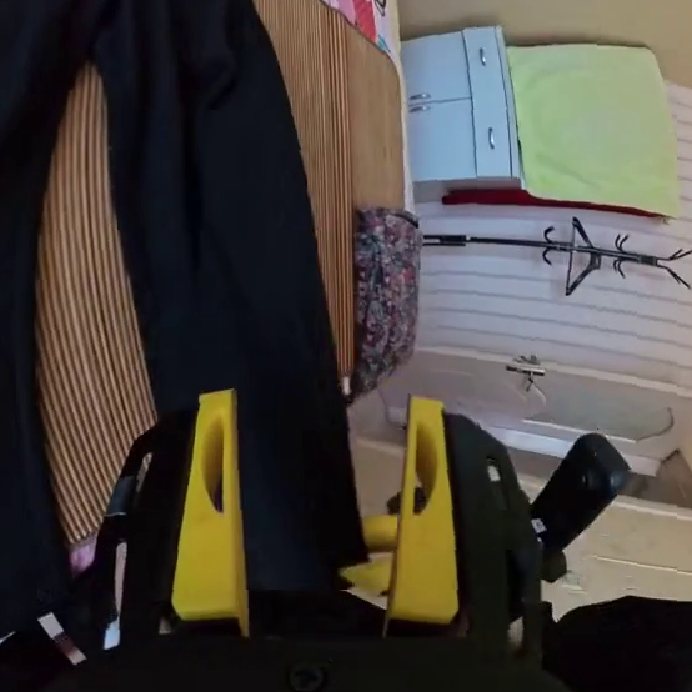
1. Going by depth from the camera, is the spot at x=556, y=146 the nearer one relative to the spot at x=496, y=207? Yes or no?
Yes
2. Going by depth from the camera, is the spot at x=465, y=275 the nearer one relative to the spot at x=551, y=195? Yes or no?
No
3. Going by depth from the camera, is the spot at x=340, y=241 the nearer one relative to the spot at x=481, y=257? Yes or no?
Yes
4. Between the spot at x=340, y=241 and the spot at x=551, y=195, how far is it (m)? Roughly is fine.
Around 1.7 metres
